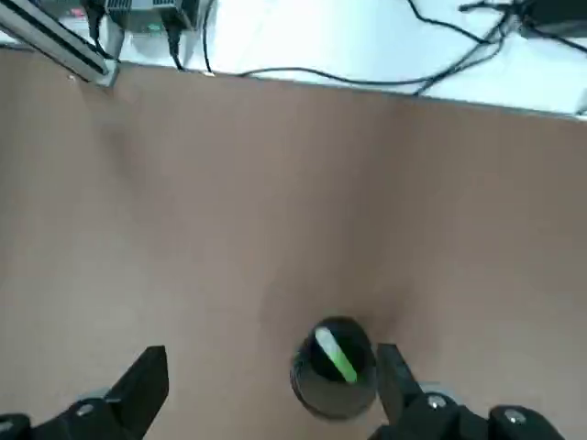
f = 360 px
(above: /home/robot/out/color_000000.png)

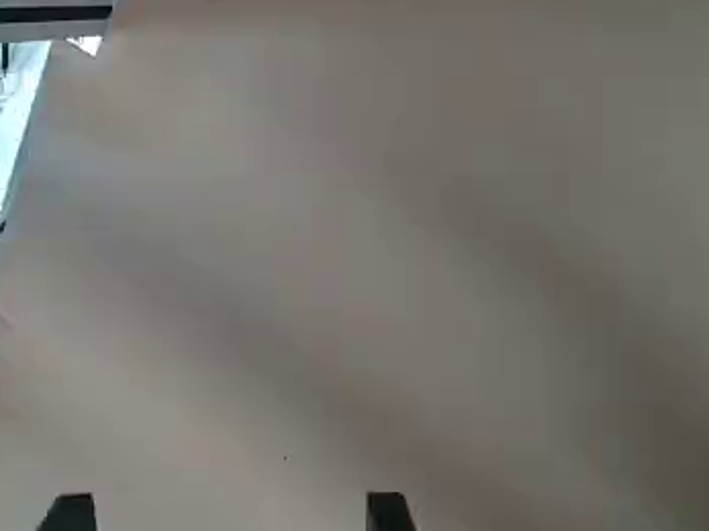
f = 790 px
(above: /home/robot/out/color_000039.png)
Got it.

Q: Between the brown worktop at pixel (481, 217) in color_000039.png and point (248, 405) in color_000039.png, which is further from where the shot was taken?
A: Point (248, 405) in color_000039.png
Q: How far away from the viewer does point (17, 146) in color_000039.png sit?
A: 61.6 cm
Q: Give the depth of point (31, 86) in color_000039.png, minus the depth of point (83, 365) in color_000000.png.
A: 8.2 cm
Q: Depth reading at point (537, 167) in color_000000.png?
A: 42.9 cm
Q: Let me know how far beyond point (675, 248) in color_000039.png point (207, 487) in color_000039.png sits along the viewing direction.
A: 18.8 cm
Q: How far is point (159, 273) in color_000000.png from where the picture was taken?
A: 50.7 cm
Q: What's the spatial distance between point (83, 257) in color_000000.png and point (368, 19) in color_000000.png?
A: 54.2 cm
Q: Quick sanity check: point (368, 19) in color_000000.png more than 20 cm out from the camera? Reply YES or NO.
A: YES
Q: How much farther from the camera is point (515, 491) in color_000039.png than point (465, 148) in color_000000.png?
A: 8.9 cm
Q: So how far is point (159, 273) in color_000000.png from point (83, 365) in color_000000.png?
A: 17.6 cm
